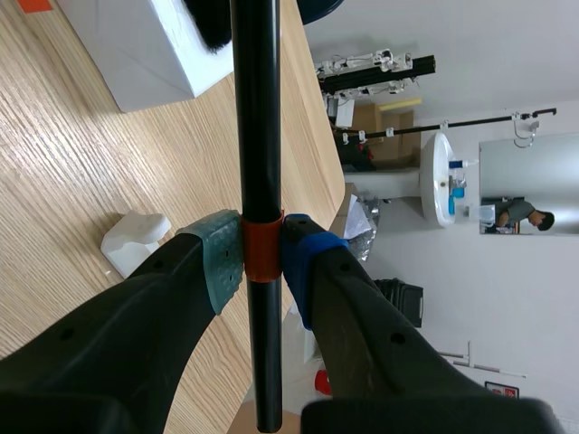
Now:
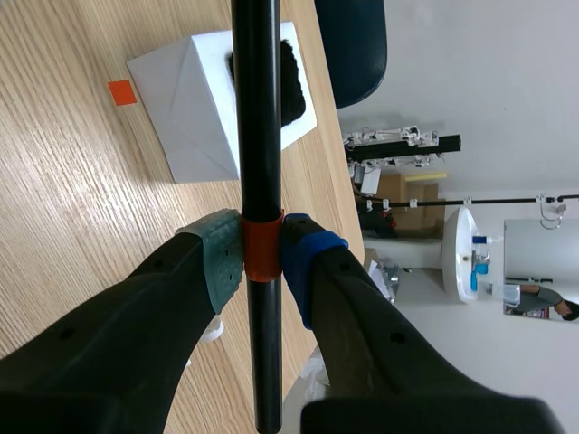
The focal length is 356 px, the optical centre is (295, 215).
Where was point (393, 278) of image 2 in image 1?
[374, 210]
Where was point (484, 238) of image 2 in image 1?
[460, 162]
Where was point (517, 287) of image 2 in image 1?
[492, 207]
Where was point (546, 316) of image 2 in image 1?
[518, 232]
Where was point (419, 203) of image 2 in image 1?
[395, 132]
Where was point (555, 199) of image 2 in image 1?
[530, 115]
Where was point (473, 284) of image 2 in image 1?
[451, 208]
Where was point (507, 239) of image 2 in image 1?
[482, 161]
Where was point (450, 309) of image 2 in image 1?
[429, 234]
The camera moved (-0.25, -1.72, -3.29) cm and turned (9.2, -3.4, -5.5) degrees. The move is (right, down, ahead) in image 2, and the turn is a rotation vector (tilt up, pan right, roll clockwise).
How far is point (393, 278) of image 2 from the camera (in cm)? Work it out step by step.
Same point in image 1: (374, 210)
Lens distortion: small
With the camera's turn undone = (374, 210) rotated by (-9.2, 3.4, 5.5) degrees = (395, 277)
Parallax in x = 395 - 393 = 2 px, too small to triangulate
Depth ≈ 227.2 cm
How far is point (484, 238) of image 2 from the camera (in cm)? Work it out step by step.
Same point in image 1: (460, 162)
Lens distortion: small
With the camera's turn undone = (460, 162) rotated by (-9.2, 3.4, 5.5) degrees = (487, 236)
Parallax in x = 487 - 484 = 3 px, too small to triangulate
Depth ≈ 224.7 cm
